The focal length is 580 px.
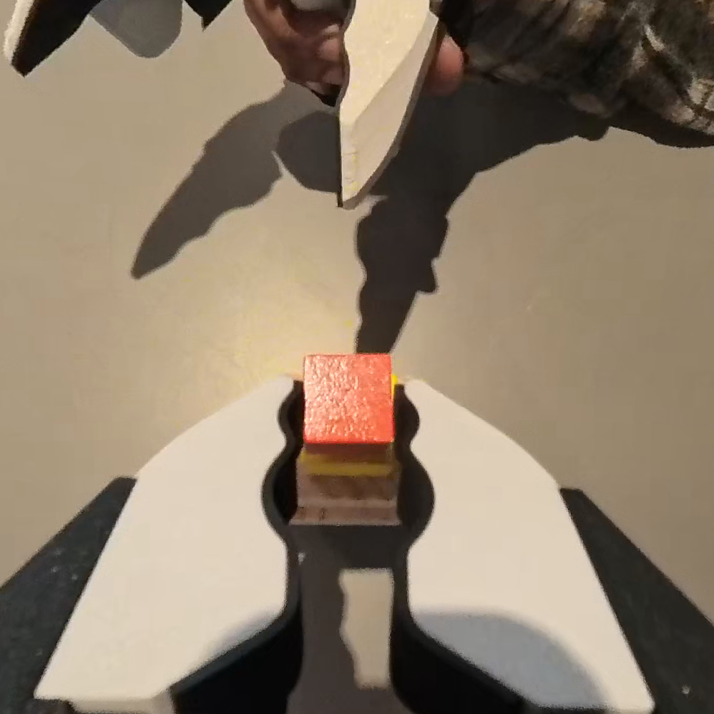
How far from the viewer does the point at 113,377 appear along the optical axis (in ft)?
0.88

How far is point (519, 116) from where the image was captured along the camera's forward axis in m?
0.32

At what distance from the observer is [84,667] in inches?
2.40

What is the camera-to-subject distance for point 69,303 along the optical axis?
27.8 cm

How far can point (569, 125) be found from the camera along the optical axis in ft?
1.05

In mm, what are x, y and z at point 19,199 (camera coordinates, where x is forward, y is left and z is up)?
(295, 166, 73)

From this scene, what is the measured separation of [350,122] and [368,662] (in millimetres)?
204

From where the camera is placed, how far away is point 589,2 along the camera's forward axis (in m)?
0.26

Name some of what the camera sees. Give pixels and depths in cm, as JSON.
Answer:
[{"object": "red cube", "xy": [348, 398], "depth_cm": 12.8}]

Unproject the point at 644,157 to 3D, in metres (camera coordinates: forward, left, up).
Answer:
(0.315, -0.149, 0.099)

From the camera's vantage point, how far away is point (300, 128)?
0.31m

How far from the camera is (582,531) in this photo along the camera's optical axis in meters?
0.08
